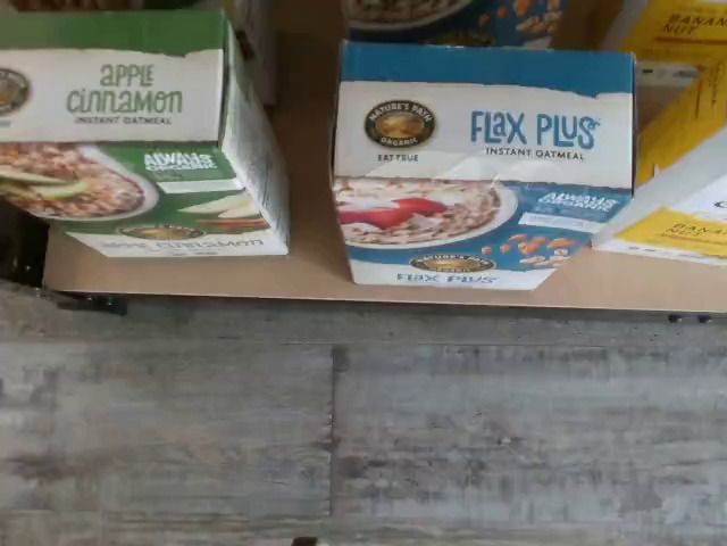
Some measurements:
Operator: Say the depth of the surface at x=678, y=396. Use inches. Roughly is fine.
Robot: 21
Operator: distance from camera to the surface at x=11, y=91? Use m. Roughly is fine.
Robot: 0.29
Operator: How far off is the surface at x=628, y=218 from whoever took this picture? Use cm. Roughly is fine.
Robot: 41
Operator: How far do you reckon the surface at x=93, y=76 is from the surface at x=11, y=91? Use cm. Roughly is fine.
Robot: 3
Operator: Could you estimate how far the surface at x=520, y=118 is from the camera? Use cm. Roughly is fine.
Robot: 28
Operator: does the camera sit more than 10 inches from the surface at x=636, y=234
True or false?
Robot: True.
